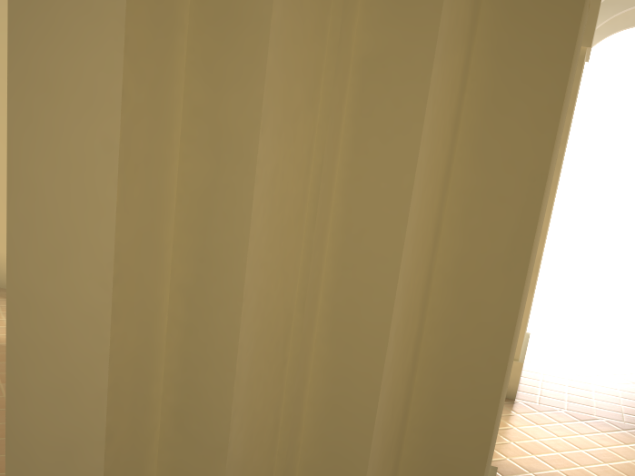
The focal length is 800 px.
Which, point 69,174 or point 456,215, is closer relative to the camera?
point 69,174

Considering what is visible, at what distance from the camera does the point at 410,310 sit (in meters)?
3.55

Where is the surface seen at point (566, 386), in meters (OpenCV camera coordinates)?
(2.93, 1.73, 9.20)

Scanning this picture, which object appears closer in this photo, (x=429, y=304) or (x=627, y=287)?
(x=429, y=304)

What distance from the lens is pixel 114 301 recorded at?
2247 millimetres

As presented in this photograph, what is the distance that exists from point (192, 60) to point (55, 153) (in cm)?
50

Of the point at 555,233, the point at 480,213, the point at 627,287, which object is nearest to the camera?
the point at 480,213

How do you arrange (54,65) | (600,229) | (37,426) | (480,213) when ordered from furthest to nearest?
(600,229) > (480,213) > (37,426) > (54,65)

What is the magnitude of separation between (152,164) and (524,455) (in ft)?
18.2

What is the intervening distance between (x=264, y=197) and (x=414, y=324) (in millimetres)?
1470

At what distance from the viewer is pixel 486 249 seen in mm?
4002

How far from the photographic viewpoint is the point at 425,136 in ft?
10.3

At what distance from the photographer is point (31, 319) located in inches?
91.6

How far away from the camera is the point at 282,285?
9.38 ft

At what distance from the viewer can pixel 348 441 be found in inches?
128

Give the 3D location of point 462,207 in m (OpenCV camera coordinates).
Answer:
(0.72, -0.14, 4.02)

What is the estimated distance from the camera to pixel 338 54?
2917 mm

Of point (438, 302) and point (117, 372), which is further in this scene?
point (438, 302)

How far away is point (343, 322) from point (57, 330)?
4.12ft

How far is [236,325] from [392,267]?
84 centimetres

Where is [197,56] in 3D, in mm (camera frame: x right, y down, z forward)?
(-352, -521, 2458)

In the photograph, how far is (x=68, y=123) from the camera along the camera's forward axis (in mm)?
2213

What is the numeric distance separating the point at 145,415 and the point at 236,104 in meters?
1.02
